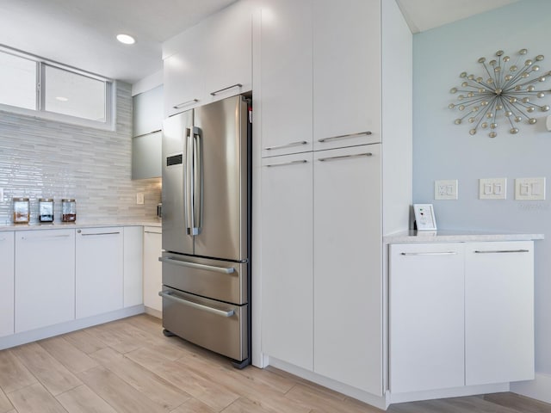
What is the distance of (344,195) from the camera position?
167 cm

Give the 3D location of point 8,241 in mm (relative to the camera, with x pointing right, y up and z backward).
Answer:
(-2045, -267, -2303)

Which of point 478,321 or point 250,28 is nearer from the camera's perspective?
point 478,321

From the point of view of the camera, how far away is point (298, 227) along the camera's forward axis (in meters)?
1.85

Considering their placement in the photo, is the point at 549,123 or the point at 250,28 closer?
the point at 549,123

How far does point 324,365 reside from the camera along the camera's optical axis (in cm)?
174

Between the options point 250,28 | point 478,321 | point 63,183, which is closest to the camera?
point 478,321

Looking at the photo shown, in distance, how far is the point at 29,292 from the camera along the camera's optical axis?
7.94ft

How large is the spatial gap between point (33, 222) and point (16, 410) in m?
1.74

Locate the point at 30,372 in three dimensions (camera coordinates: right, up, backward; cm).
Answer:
(-162, -109, -199)

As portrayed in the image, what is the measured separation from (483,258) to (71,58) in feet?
12.3

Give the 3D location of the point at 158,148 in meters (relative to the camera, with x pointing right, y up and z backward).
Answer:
(-1.23, 0.61, -3.16)

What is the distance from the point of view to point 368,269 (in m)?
1.59

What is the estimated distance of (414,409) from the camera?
162 centimetres

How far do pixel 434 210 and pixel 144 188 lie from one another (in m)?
3.11

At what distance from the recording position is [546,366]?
172 centimetres

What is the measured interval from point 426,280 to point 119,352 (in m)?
2.21

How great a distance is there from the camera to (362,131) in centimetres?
161

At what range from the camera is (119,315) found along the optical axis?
2.99 meters

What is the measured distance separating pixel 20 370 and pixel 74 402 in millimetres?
668

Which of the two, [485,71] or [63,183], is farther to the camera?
[63,183]

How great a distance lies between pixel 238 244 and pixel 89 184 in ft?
7.00

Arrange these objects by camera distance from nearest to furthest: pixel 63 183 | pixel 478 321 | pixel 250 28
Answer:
pixel 478 321
pixel 250 28
pixel 63 183
